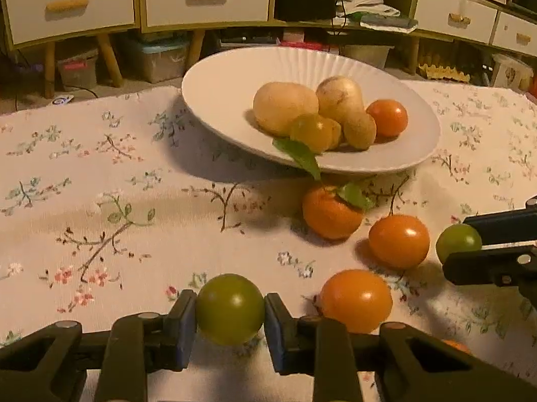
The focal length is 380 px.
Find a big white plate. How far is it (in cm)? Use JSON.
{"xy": [219, 87], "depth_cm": 30.9}
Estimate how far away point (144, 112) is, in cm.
31.6
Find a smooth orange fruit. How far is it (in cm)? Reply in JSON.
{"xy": [335, 220], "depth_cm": 21.2}
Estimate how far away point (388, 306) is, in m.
0.171
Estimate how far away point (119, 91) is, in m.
1.071
